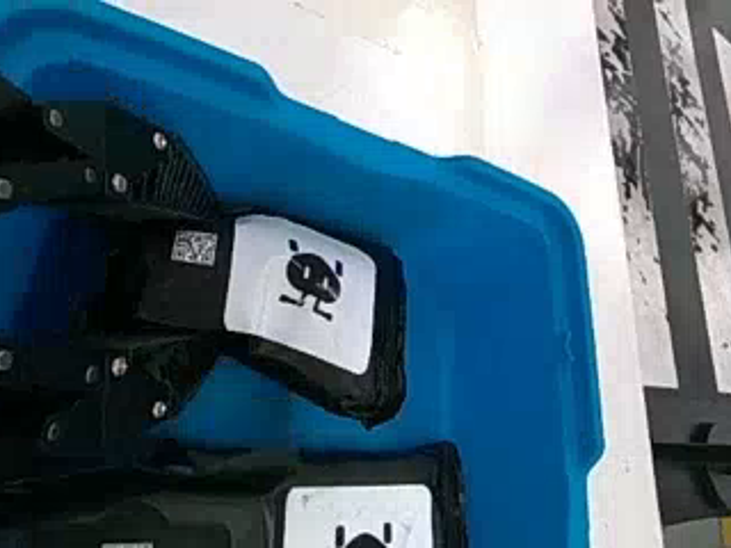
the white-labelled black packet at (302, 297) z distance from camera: 17.8 cm.
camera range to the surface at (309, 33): 25.8 cm.
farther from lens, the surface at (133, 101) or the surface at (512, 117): The surface at (512, 117).
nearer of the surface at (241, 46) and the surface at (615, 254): The surface at (241, 46).
